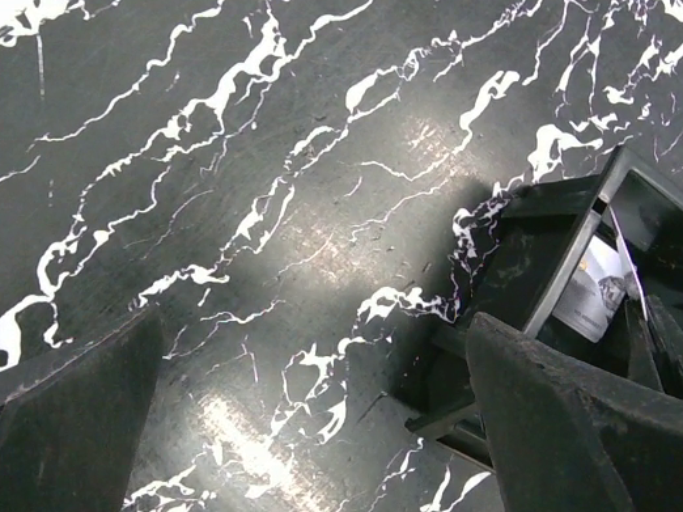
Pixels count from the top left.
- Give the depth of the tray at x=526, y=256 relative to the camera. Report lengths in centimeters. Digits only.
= 29.5
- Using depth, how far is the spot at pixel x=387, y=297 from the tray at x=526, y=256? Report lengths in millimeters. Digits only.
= 83
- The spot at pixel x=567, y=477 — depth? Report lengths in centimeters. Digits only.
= 9.1
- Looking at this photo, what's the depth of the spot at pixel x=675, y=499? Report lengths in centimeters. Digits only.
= 6.4
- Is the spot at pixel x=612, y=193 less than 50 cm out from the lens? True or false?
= true
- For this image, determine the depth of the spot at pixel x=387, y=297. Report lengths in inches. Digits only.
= 12.3
